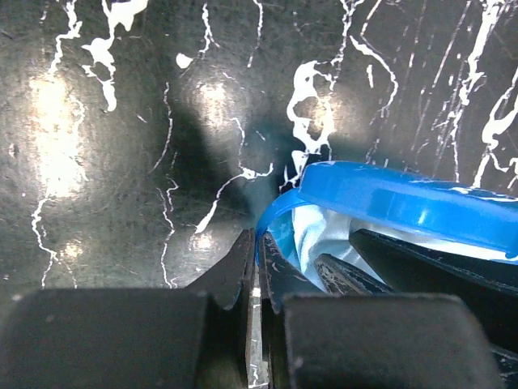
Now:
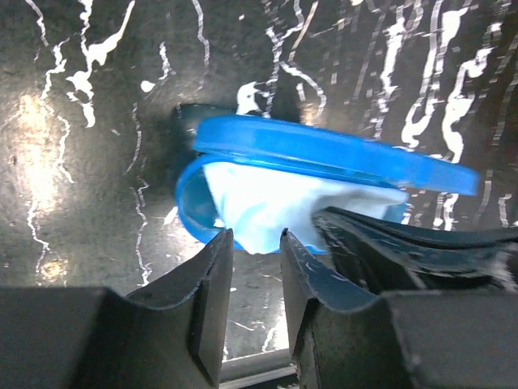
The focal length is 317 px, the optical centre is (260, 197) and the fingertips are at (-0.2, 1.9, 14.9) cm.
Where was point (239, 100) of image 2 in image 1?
[295, 84]
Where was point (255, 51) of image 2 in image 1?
[320, 20]
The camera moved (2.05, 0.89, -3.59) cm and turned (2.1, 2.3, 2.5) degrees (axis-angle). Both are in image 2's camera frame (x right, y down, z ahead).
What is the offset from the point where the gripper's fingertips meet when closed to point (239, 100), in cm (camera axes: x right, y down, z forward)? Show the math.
In image 1: (295, 84)
Lens distortion: small
With the camera's turn undone = (295, 84) rotated by (-2.1, -2.3, -2.5) degrees = (277, 96)
Disparity in x = 277 − 239 = 38 px
Pixels from centre = 277 − 260 = 17 px
Depth = (focal length × move right − pixels from centre × move ahead) / disparity = (317 × 2.05 − 17 × (-3.59)) / 38 = (649.85 − (-61.03)) / 38 = 710.88 / 38 = 18.7 cm
Right of the camera = (x − centre x) × depth / focal length = (239 − 260) × 18.7 / 317 = -1.2 cm
Down from the camera = (y − centre y) × depth / focal length = (100 − 197) × 18.7 / 317 = -5.7 cm
Offset = (right, down, depth) − fingertips = (-1.2, -5.7, 18.7) − (-0.2, 1.9, 14.9) = (-1.0, -7.6, 3.8) cm
Between the fingers? no
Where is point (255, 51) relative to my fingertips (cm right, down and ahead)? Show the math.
In image 1: (320, 20)
Lens distortion: small
With the camera's turn undone = (320, 20) rotated by (-2.1, -2.3, -2.5) degrees = (299, 34)
Disparity in x = 299 − 255 = 44 px
Pixels from centre = 299 − 260 = 39 px
Depth = (focal length × move right − pixels from centre × move ahead) / disparity = (317 × 2.05 − 39 × (-3.59)) / 44 = (649.85 − (-140.01)) / 44 = 789.86 / 44 = 18.0 cm
Right of the camera = (x − centre x) × depth / focal length = (255 − 260) × 18.0 / 317 = -0.3 cm
Down from the camera = (y − centre y) × depth / focal length = (51 − 197) × 18.0 / 317 = -8.3 cm
Offset = (right, down, depth) − fingertips = (-0.3, -8.3, 18.0) − (-0.2, 1.9, 14.9) = (-0.1, -10.2, 3.1) cm
Between the fingers? no
